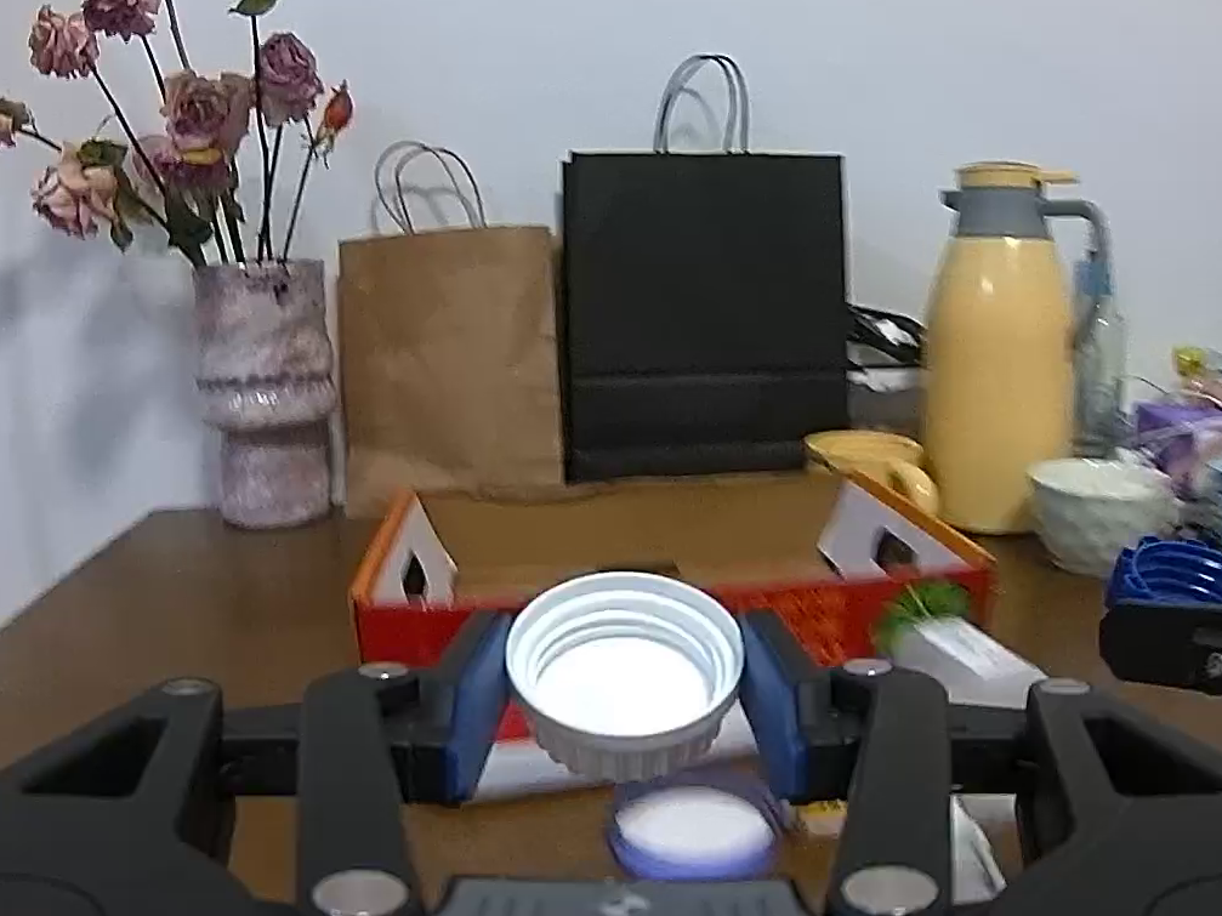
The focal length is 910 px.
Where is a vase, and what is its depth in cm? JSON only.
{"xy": [266, 357], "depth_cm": 74.0}
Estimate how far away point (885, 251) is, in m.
0.913
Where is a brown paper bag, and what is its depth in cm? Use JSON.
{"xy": [448, 340], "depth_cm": 81.4}
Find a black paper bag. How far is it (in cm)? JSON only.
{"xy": [704, 313], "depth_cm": 79.1}
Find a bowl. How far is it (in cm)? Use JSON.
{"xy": [1095, 510], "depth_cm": 57.8}
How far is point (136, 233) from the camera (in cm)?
82.2
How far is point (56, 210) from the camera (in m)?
0.603
